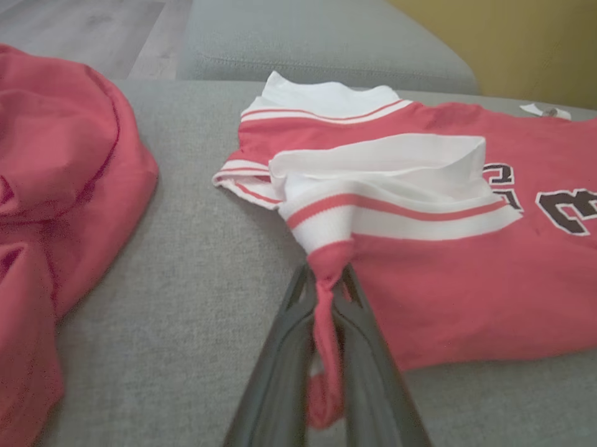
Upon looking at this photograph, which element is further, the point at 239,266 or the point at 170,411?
the point at 239,266

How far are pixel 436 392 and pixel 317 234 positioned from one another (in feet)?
0.297

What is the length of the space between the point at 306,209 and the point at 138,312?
0.298 ft

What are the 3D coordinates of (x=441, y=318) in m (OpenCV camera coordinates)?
(0.059, 0.039, 0.119)

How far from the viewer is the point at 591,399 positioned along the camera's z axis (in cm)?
12.2

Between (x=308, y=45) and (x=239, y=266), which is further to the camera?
(x=308, y=45)

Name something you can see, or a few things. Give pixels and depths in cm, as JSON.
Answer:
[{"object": "jersey", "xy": [546, 272], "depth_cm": 13.3}]

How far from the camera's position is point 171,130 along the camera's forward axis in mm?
236

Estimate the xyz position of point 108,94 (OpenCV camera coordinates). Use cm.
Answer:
(-12.6, -8.6, 21.3)

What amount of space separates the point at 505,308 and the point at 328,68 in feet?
1.554

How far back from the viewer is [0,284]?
0.306 ft

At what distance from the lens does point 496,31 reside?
0.570 metres

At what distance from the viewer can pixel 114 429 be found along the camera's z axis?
107 millimetres

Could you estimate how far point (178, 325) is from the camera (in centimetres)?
13.3

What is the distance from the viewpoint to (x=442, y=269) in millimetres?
126

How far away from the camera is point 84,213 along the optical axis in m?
0.148

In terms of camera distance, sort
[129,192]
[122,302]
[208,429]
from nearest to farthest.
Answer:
[208,429] < [122,302] < [129,192]

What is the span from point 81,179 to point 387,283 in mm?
146
